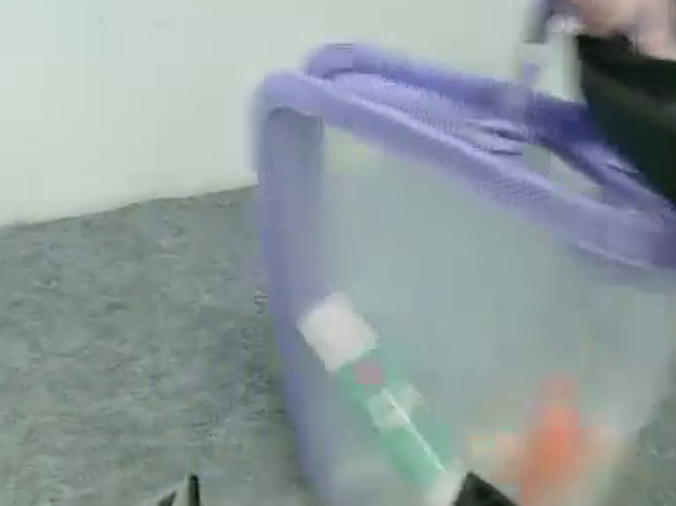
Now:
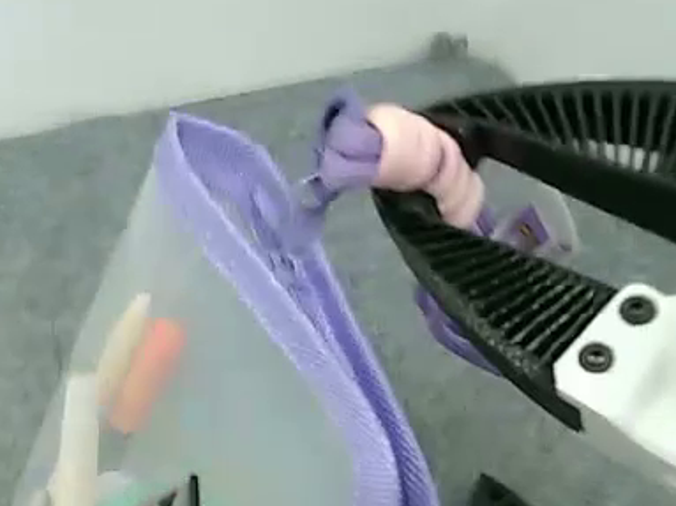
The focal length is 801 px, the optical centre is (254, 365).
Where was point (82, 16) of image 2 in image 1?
[142, 108]
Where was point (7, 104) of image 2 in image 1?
[66, 187]
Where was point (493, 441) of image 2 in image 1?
out of view
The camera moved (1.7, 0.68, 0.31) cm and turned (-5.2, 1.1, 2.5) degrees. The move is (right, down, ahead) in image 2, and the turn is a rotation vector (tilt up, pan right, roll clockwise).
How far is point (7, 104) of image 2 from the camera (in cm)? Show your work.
Same point in image 1: (66, 187)
Lens distortion: small
Without the rotation = (66, 187) rotated by (5.2, -1.1, -2.5) degrees = (35, 117)
Parallax in x = 35 - 7 = 28 px
Pixels from centre = 35 - 254 = -219 px
Depth = (focal length * move right - pixels from centre * move ahead) / parallax = (801 * 1.7 - (-219) * 0.31) / 28 = (1361.7 - (-67.89)) / 28 = 1429.59 / 28 = 51.1 cm
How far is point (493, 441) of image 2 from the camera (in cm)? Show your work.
Same point in image 1: out of view, so can't triangulate
Depth ≈ 39.9 cm
